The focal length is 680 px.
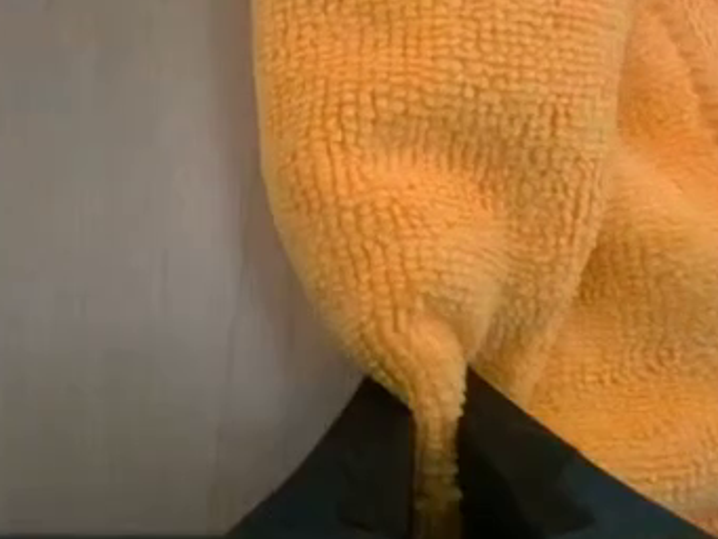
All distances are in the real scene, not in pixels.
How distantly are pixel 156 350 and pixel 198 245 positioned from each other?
17 millimetres

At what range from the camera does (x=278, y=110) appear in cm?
9.8

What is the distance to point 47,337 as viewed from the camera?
0.095 meters

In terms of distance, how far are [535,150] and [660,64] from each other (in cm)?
4.4

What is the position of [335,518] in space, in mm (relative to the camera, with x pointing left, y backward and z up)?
(2, -59, -22)

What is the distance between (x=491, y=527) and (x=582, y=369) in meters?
0.046

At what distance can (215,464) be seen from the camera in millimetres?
99

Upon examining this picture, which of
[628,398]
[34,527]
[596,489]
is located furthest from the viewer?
[628,398]

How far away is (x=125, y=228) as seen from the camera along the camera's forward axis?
0.102m

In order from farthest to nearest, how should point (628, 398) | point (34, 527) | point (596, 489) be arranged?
point (628, 398), point (34, 527), point (596, 489)

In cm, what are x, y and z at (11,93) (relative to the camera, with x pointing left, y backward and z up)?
(5.2, -10.1, 2.6)

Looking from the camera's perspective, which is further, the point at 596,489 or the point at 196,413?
the point at 196,413

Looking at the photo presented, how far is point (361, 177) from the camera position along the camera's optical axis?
9.4cm

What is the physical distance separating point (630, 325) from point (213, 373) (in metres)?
0.068

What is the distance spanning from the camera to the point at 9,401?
0.303 ft

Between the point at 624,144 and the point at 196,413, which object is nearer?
the point at 196,413

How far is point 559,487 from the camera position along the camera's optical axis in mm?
66

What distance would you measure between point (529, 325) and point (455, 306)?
16 mm

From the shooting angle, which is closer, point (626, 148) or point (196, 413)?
point (196, 413)

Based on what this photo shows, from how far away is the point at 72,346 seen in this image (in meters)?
0.096

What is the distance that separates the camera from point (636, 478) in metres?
0.106

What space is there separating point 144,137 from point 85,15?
2.2 cm

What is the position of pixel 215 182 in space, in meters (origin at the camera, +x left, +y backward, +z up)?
(0.023, -0.108, 0.014)
